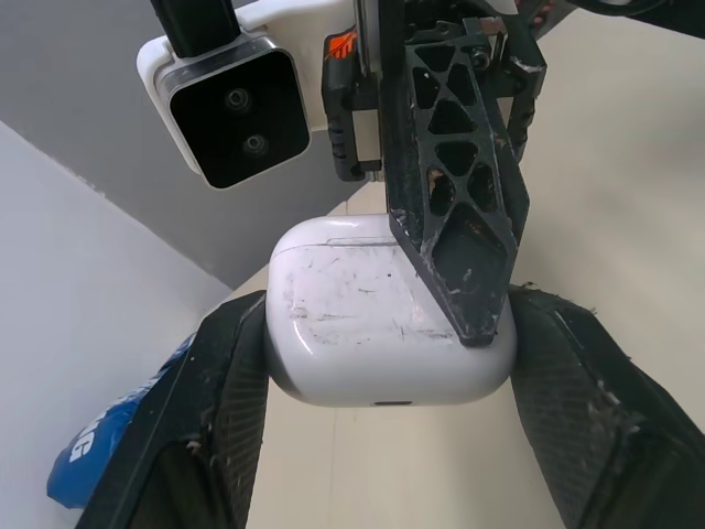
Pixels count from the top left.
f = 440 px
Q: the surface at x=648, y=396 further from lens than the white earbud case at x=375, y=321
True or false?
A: false
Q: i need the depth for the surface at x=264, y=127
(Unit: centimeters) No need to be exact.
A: 15cm
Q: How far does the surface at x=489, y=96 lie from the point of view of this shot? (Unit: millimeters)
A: 96mm
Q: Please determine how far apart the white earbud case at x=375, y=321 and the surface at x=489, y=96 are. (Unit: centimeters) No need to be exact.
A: 6cm
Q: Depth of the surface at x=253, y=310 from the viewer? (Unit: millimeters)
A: 88mm
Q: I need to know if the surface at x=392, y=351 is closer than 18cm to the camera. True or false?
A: true
